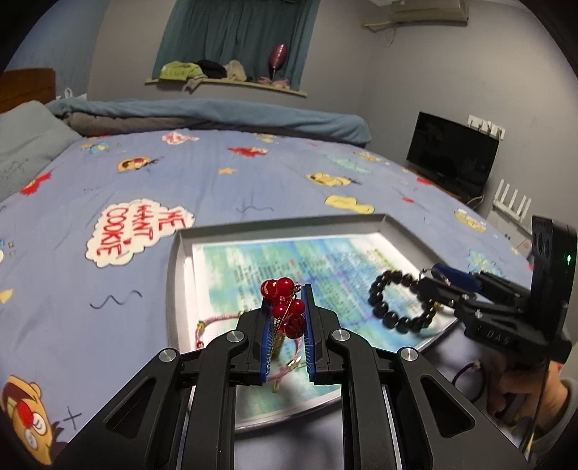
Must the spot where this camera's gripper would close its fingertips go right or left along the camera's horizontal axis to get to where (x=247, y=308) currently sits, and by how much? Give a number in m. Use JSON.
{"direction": "left", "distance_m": 0.037}

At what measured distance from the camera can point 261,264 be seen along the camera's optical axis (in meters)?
0.232

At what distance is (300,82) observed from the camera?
1.883 meters

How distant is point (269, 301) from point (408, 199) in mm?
556

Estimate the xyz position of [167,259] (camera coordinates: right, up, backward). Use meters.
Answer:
(-0.131, -0.022, -0.213)

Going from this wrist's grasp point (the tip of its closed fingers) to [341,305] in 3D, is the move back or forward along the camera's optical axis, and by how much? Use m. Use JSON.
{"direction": "forward", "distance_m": 0.076}

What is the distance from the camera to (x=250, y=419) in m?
0.103

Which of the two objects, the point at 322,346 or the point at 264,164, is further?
the point at 264,164

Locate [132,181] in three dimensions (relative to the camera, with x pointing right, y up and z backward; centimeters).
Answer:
(-31.5, 11.4, -35.3)

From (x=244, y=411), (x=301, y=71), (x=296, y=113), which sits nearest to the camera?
(x=244, y=411)

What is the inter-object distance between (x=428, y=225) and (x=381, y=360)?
1.467ft

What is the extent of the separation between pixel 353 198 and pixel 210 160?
1.198 feet

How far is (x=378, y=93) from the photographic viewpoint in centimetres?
188.9

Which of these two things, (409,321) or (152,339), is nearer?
(152,339)

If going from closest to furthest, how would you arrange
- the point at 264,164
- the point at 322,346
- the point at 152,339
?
1. the point at 322,346
2. the point at 152,339
3. the point at 264,164

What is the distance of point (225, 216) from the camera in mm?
307

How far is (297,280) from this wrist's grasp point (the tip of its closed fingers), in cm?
9.4

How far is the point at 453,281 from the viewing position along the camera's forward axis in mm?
184

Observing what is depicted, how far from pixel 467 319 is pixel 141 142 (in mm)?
875

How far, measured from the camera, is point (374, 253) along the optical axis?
11.22 inches

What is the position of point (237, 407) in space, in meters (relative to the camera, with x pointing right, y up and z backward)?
(-0.033, -0.108, -0.109)

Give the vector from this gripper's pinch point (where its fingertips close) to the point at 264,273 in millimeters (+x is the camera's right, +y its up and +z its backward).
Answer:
(-25, 0, -94)

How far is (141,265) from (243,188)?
0.251 m

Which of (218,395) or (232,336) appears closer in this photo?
(218,395)

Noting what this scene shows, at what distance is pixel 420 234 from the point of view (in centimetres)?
36.3

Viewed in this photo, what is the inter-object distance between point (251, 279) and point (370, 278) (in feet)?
0.441

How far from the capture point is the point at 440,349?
0.163 meters
